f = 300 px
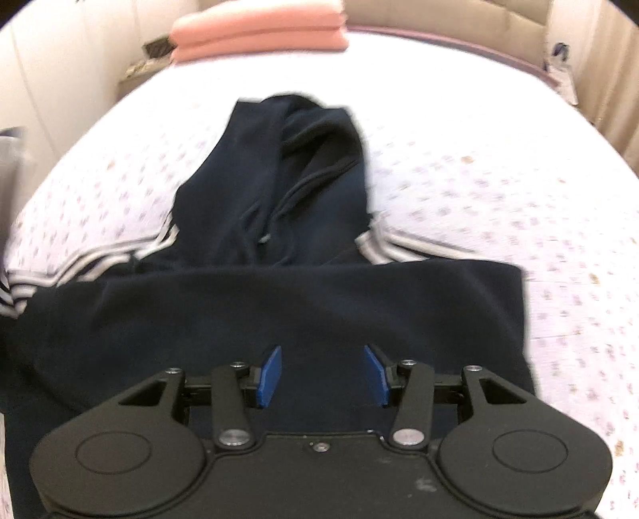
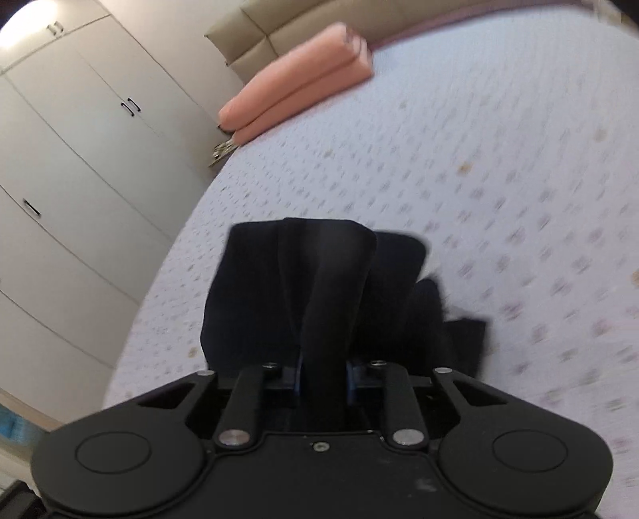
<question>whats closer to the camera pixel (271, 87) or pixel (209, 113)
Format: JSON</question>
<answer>{"estimate": "pixel (271, 87)"}</answer>
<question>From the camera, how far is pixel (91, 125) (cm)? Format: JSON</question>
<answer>{"estimate_cm": 108.6}</answer>
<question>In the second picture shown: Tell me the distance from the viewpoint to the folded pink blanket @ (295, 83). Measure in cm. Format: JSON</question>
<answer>{"estimate_cm": 85.4}</answer>
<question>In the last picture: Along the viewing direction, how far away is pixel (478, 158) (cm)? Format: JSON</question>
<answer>{"estimate_cm": 32.8}</answer>
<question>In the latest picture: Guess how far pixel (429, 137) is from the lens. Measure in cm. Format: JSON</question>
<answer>{"estimate_cm": 41.4}</answer>
